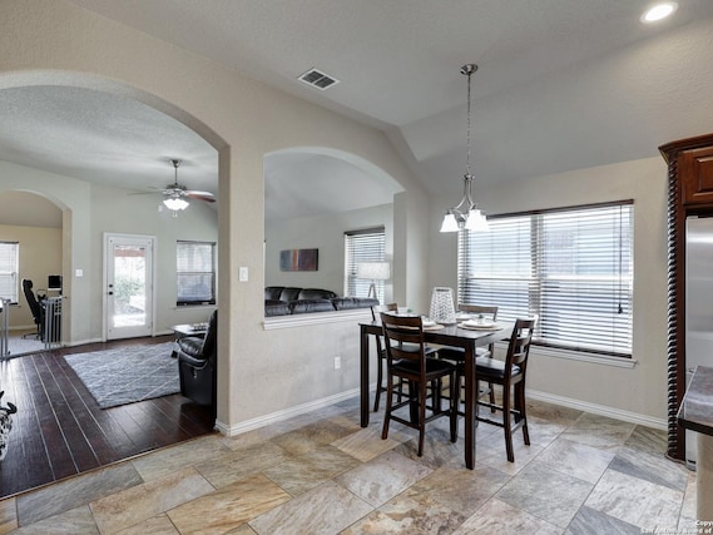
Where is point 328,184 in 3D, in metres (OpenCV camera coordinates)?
(-0.45, -1.33, 5.96)

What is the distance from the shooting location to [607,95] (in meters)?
3.05

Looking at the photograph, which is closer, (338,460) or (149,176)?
(338,460)

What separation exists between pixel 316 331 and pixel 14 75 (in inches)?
111

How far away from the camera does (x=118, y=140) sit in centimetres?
452

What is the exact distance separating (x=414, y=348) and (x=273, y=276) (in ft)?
17.1

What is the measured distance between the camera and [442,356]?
11.3 ft

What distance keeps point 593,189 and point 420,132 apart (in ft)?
5.89

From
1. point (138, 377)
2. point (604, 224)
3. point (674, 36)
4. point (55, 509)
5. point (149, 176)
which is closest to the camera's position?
point (55, 509)

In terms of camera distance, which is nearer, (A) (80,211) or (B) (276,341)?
(B) (276,341)

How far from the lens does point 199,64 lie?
2.81 m

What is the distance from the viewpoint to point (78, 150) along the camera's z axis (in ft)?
16.0

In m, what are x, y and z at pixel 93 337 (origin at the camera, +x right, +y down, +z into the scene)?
(-4.80, 1.28, 6.62)

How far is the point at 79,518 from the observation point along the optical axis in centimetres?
199

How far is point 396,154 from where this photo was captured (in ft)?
14.6

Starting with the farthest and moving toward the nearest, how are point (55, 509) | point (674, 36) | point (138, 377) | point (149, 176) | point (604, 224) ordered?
point (149, 176), point (138, 377), point (604, 224), point (674, 36), point (55, 509)

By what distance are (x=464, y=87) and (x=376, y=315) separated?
2.29 metres

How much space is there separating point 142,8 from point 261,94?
1.06 m

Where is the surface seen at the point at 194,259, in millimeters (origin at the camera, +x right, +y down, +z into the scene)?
(-3611, -166, 8156)

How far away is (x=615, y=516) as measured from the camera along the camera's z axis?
2.12 metres

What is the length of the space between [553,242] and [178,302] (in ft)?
23.4

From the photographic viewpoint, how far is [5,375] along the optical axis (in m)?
4.60

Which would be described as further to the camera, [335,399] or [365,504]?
[335,399]
